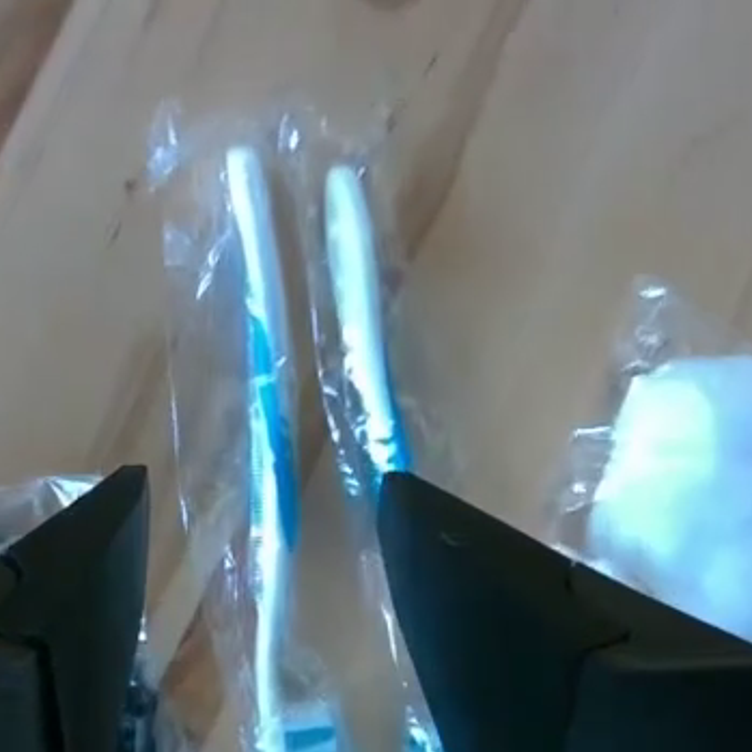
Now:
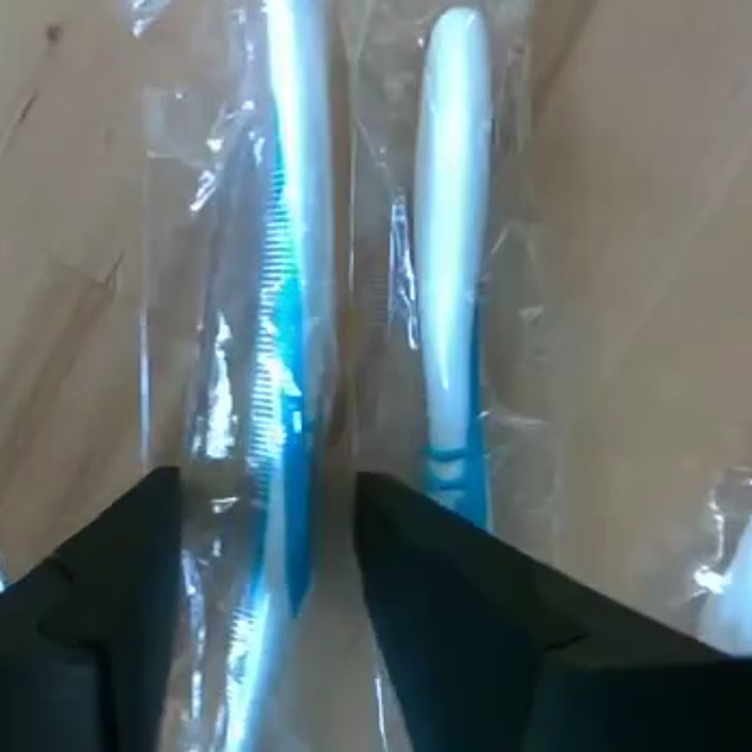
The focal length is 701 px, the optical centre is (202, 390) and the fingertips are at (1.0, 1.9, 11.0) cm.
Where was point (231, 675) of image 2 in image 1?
[255, 589]
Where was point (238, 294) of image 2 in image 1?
[232, 347]
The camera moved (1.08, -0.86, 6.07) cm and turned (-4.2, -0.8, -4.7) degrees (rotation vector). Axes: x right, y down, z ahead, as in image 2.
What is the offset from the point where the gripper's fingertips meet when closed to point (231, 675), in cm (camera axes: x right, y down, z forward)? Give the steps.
Same point in image 1: (255, 589)
Lens distortion: small
Corrected for the turn = (255, 589) rotated by (4.2, 0.8, 4.7) degrees = (250, 539)
Shift in y = 539 - 675 = -136 px
Pixels from centre = 539 - 390 = 149 px
Depth = (focal length × move down - pixels from centre × move ahead) / shift = (701 × (-0.86) - 149 × 6.07) / (-136) = (-602.86 - 904.43) / (-136) = -1507.29 / (-136) = 11.1 cm
Right of the camera = (x - centre x) × depth / focal length = (231 - 202) × 11.1 / 701 = 0.5 cm
Down from the camera = (y - centre y) × depth / focal length = (675 - 390) × 11.1 / 701 = 4.5 cm
Offset = (right, down, depth) - fingertips = (0.5, 4.5, 11.1) - (1.0, 1.9, 11.0) = (-0.5, 2.6, 0.1) cm
Would the fingertips close on that exact spot? no
